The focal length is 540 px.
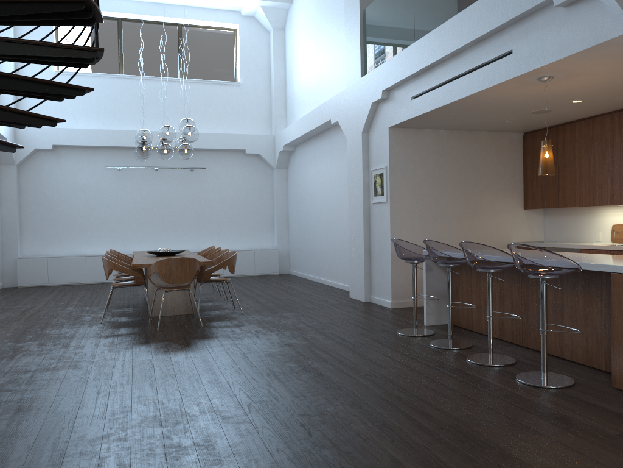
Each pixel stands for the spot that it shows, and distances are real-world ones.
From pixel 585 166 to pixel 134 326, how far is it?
6.06 m

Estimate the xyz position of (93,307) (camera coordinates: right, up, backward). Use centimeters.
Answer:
(-328, -110, -813)

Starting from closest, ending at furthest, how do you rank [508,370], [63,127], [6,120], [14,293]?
1. [6,120]
2. [508,370]
3. [14,293]
4. [63,127]

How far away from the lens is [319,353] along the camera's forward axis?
494 centimetres

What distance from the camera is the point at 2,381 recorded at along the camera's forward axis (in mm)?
4243

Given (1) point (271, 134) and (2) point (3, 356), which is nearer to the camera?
(2) point (3, 356)

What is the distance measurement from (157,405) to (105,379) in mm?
862

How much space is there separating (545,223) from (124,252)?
8.80 meters

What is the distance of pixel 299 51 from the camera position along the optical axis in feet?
39.2

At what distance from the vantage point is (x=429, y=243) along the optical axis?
5.10m

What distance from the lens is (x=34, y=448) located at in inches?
115

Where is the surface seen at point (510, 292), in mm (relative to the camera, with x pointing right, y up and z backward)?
(1912, -559, -5193)

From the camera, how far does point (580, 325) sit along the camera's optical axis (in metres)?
4.38

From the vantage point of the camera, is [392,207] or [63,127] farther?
[63,127]

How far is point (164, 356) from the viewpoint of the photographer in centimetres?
496

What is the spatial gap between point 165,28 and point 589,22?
35.5ft

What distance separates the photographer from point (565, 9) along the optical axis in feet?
14.4

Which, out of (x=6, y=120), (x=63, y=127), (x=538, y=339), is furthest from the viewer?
(x=63, y=127)

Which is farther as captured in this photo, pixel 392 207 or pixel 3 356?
pixel 392 207

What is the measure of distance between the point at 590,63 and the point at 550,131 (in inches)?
125

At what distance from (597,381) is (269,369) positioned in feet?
8.14

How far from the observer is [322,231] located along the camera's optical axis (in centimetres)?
1076

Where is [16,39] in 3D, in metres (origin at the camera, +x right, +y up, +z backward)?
(-1.90, 1.25, -3.47)
